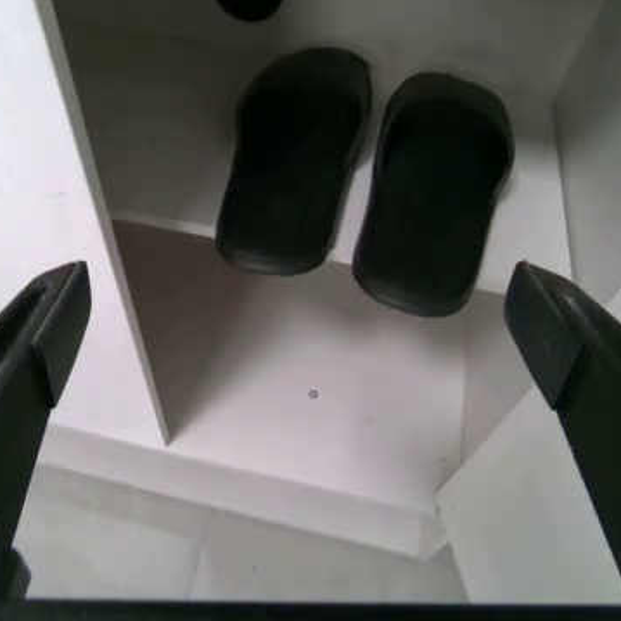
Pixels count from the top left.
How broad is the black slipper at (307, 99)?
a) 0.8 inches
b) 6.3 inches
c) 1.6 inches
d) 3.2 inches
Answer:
d)
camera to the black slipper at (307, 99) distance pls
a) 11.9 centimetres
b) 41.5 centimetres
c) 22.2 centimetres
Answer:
b)
